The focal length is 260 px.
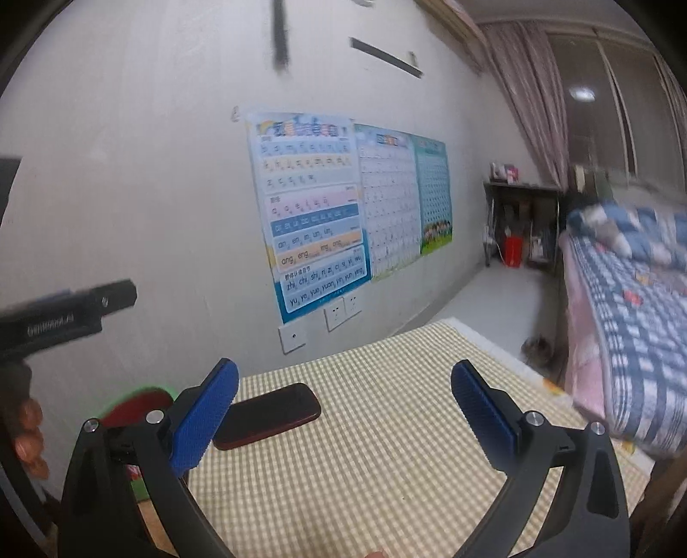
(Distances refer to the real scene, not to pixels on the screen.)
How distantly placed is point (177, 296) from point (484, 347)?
67.1cm

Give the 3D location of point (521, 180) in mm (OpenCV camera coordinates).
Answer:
(1658, -1037, 1895)

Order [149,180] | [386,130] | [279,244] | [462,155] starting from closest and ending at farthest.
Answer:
1. [149,180]
2. [279,244]
3. [386,130]
4. [462,155]

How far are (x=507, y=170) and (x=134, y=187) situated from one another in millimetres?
2630

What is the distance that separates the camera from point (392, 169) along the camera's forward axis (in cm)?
96.2

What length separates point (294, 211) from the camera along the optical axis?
695 mm

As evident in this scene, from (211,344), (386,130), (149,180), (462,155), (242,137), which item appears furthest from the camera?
(462,155)

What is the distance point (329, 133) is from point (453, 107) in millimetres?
1165

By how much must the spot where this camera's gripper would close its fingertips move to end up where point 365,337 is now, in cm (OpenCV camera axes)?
(8.4, 15.2, 93.1)

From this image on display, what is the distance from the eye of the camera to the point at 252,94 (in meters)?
0.499

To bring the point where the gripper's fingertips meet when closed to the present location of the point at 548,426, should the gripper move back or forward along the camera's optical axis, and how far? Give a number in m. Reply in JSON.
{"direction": "back", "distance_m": 0.075}

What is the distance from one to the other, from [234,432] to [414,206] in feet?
3.654

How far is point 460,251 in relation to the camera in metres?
1.669

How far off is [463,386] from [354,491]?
10.43 inches

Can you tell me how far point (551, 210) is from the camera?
1.726 meters

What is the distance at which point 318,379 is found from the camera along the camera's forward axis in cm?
45.2

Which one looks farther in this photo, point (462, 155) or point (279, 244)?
point (462, 155)

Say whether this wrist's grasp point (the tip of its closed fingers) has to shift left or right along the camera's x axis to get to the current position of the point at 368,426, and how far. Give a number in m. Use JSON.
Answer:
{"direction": "right", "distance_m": 0.034}

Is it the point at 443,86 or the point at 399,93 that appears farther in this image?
the point at 443,86

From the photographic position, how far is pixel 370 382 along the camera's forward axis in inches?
17.13

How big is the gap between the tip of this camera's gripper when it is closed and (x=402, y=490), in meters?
0.246

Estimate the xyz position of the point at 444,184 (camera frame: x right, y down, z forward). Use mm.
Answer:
(561, -598, 1319)

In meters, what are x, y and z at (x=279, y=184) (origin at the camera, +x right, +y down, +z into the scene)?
(-0.171, -0.280, 0.640)

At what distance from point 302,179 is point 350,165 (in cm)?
20.5

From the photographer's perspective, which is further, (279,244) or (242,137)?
(279,244)

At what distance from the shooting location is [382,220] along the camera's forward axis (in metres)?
0.981

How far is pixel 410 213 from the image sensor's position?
111.5cm
